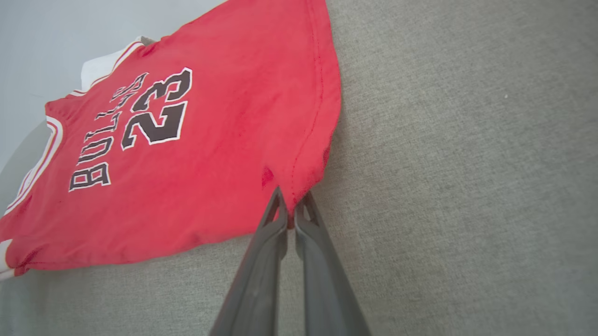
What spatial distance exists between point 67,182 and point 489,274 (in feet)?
1.23

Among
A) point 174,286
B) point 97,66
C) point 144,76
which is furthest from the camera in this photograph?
point 97,66

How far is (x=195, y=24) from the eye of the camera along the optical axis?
0.963 feet

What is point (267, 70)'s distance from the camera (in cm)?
19.7

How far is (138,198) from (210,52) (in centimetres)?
16.5

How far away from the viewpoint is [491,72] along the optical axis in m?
0.13

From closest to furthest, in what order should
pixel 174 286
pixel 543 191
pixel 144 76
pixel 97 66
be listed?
1. pixel 543 191
2. pixel 174 286
3. pixel 144 76
4. pixel 97 66

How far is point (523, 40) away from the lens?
13.3 cm

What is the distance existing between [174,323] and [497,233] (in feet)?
0.63

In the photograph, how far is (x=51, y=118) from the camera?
326mm

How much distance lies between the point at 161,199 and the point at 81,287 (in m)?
0.10

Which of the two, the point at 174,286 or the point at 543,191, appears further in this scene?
the point at 174,286

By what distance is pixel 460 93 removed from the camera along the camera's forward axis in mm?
134

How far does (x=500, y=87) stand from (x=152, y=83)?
0.32 metres

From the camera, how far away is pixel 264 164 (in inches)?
6.15

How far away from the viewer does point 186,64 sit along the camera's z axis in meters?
0.25

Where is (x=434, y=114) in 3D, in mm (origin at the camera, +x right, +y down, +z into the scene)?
(80, -42, 135)

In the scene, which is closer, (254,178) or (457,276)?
(457,276)

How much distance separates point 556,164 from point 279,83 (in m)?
0.18

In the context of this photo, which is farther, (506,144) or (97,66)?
(97,66)

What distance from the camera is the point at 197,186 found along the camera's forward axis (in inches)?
7.06

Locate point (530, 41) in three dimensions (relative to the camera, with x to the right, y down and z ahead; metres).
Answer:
(0.140, -0.087, 0.131)

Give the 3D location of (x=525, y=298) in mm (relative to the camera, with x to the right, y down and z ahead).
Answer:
(99, 49, 95)
